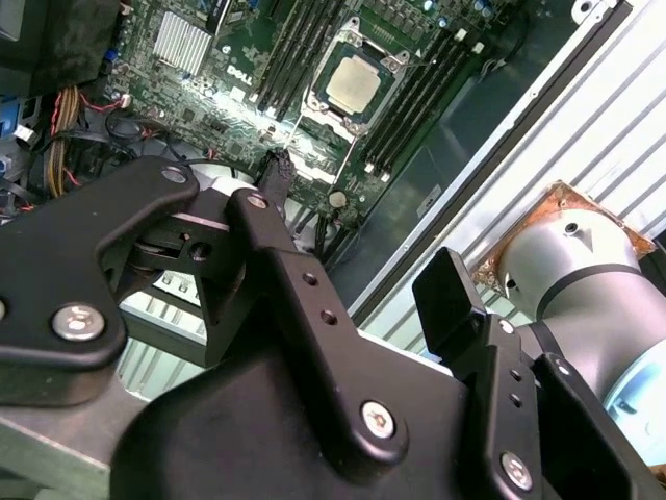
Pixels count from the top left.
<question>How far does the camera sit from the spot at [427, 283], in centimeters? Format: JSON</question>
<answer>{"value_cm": 16.0}</answer>
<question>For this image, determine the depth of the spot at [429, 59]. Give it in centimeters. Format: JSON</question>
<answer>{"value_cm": 38.7}</answer>
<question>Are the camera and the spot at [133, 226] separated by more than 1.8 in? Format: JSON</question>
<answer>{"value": true}</answer>
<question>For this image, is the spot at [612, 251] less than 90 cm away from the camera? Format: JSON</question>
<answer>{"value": true}</answer>
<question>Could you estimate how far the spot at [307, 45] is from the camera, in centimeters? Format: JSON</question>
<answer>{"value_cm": 38.6}</answer>
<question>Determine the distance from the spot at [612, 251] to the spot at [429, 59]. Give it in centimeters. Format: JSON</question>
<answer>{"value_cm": 27.4}</answer>
